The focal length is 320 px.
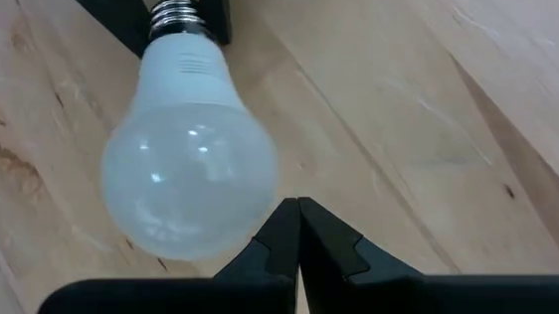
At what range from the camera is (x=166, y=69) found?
105mm

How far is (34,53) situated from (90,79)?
4.3 cm

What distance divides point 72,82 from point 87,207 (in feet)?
0.213

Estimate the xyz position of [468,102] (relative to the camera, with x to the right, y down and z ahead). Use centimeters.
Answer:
(6.9, -2.0, 11.8)

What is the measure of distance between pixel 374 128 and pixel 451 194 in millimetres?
37

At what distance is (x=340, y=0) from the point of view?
0.430 feet

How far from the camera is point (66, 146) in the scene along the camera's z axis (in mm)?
165

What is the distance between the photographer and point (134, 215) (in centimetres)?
9.1

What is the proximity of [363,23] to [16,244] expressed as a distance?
20.7 cm

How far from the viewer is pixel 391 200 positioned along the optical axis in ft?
0.406

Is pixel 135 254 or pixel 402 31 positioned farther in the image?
pixel 135 254

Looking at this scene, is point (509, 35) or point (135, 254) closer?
point (509, 35)

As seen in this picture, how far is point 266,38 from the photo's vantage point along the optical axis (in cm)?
13.9

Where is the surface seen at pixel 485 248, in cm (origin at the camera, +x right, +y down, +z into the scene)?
(7.4, 3.3, 11.5)

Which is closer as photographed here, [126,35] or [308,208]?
[308,208]

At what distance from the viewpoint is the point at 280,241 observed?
0.073 m

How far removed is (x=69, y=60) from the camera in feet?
0.547

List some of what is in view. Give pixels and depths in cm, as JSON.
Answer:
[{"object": "frosted globe", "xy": [188, 179], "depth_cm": 8.8}]
